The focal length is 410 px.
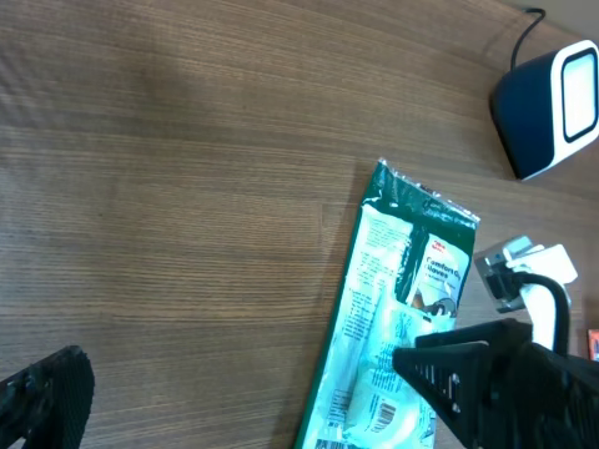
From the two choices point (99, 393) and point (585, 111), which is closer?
point (99, 393)

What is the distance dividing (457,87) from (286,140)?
221mm

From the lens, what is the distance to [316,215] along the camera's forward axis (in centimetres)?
34.8

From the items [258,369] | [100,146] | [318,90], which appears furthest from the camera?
[318,90]

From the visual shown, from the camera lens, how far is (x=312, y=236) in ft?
1.127

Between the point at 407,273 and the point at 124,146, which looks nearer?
the point at 124,146

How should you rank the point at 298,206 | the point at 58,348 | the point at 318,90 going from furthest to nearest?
the point at 318,90, the point at 298,206, the point at 58,348

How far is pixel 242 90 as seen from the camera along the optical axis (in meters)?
0.338

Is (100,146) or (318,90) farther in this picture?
(318,90)

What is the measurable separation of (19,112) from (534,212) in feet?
1.647

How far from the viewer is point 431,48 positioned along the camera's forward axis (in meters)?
0.434

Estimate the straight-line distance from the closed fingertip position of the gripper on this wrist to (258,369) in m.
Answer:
0.230

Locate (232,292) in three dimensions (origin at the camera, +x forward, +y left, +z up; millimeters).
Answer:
(310, 51, -52)

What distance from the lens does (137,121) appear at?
11.82 inches

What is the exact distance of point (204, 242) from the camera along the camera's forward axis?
1.006ft

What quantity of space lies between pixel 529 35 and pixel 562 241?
263mm

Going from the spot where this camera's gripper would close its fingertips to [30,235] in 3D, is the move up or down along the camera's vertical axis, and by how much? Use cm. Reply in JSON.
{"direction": "up", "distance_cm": 2.7}

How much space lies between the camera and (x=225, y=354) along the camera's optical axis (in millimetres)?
301

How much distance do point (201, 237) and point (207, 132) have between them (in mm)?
83

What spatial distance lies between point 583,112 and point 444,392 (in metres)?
0.330

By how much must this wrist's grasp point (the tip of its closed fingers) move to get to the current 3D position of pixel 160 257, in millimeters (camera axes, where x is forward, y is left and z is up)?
(198, 101, 10)

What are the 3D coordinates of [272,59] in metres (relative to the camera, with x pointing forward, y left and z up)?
(0.353, 0.024, 0.144)

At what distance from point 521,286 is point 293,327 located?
167 mm

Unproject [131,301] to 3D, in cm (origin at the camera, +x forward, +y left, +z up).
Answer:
(28.1, 11.6, -5.3)

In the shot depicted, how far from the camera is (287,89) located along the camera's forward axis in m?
0.355

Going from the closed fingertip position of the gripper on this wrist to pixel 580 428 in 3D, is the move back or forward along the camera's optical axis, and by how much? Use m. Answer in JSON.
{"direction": "back", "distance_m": 0.028}

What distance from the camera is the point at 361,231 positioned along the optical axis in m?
0.349
